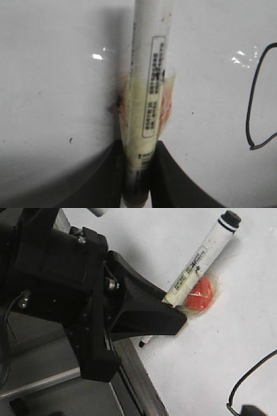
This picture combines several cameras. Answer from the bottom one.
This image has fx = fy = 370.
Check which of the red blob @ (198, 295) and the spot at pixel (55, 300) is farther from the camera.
the red blob @ (198, 295)
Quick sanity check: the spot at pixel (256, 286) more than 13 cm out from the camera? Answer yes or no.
yes
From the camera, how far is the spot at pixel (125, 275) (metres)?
0.265 m
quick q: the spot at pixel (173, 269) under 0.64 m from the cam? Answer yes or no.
yes
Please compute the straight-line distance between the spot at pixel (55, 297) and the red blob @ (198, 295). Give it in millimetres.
111 mm
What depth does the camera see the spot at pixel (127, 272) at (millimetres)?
266 mm
